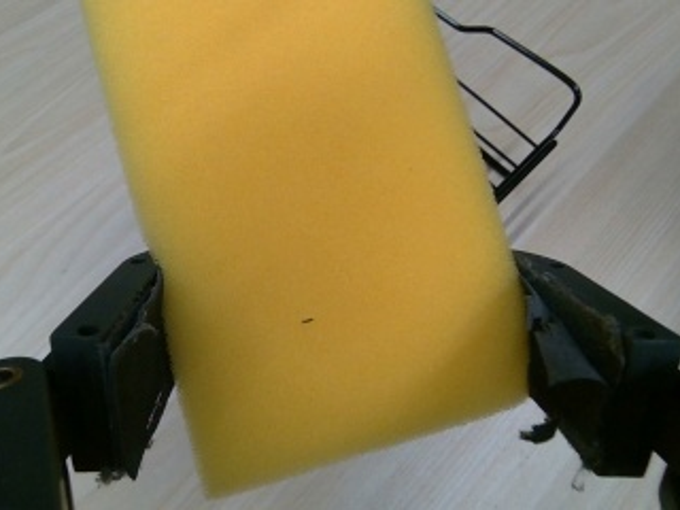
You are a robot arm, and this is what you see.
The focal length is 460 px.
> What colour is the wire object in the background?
The wire object is black.
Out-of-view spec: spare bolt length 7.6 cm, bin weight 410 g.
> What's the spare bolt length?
The spare bolt is 7.6 cm long.
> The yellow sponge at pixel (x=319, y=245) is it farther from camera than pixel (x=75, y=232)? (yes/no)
no
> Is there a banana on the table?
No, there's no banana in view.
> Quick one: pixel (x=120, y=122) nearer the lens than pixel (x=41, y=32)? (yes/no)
yes
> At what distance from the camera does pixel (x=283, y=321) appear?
87mm
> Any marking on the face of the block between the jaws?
Yes, there's one short dark mark on its lower half.
